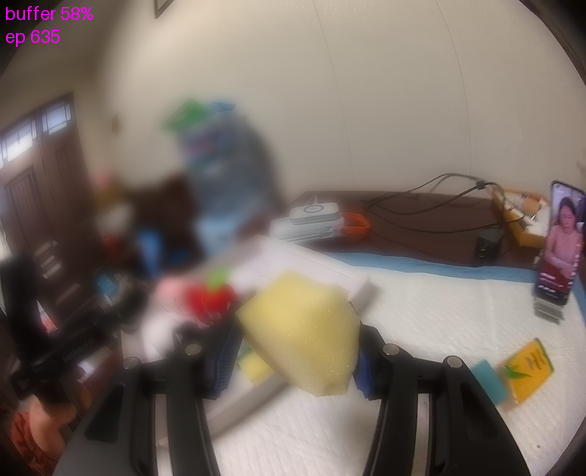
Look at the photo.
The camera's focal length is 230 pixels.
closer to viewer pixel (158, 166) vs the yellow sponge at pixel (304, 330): The yellow sponge at pixel (304, 330).
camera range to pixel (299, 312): 9.1 cm.
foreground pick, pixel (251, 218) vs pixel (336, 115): Pixel (336, 115).
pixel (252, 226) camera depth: 81.5 cm.
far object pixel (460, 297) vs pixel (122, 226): Pixel (122, 226).
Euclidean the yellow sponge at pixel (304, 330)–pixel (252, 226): 75.2 cm.
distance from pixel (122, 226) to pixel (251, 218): 153.3 cm.
